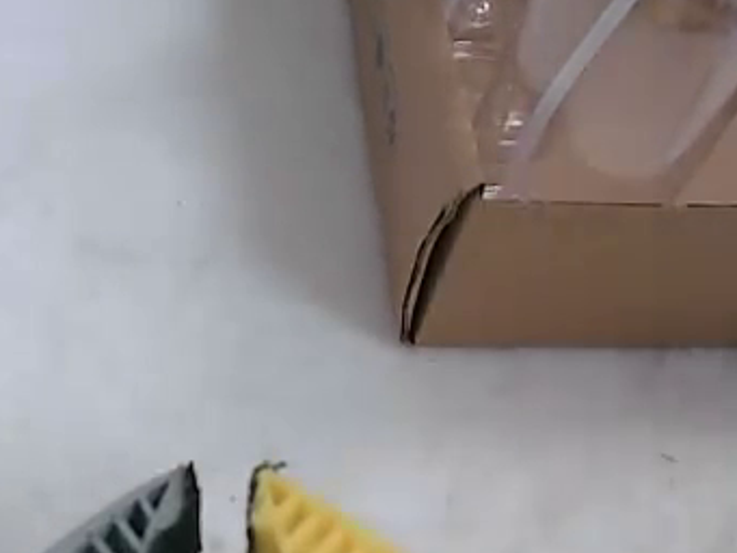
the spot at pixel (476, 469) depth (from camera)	20.4 centimeters.
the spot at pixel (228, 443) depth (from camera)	19.9 centimeters.
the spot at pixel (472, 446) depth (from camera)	20.8 centimeters.
